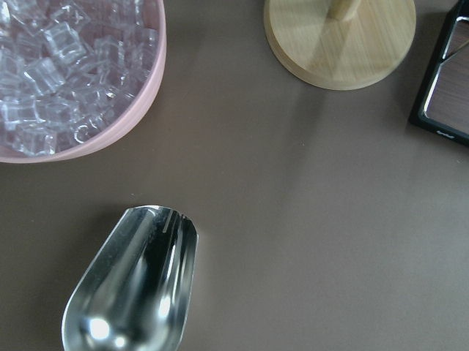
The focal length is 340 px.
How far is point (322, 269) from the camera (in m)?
0.314
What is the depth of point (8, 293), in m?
0.313
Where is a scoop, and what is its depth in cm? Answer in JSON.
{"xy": [127, 305], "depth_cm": 28.2}
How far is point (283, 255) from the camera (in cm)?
31.6
